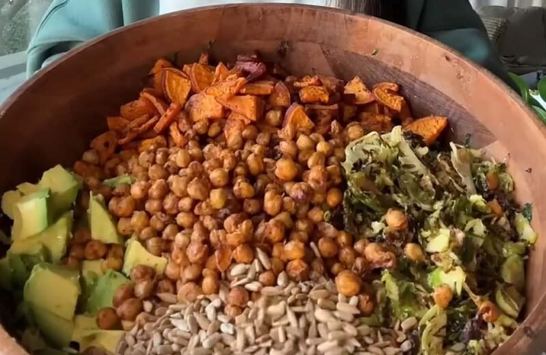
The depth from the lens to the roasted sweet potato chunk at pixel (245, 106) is 24.5 in.
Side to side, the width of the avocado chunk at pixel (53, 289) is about 1.0 in.
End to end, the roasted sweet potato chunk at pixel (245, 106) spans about 1.0 in.
